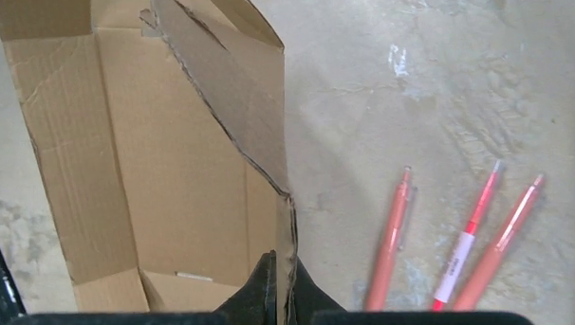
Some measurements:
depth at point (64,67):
227mm
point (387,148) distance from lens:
295mm
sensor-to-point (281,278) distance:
112mm
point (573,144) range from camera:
274mm
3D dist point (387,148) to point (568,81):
129mm
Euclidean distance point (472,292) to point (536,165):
96mm
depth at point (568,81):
279mm
